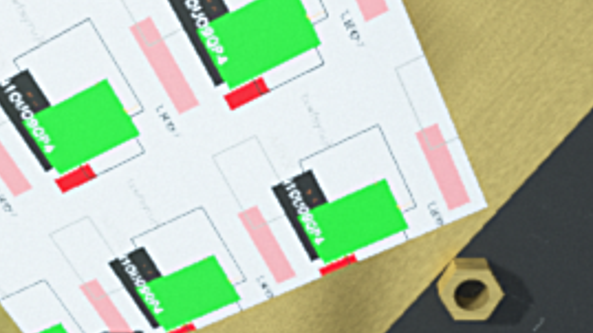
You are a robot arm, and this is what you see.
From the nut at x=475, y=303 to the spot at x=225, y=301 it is 15 cm.
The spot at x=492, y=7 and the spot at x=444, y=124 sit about 6 cm from each other.
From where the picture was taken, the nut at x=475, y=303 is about 36 cm away.
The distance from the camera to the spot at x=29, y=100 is 37 cm.
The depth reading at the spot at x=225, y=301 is 39 cm.
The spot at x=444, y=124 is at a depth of 34 cm.
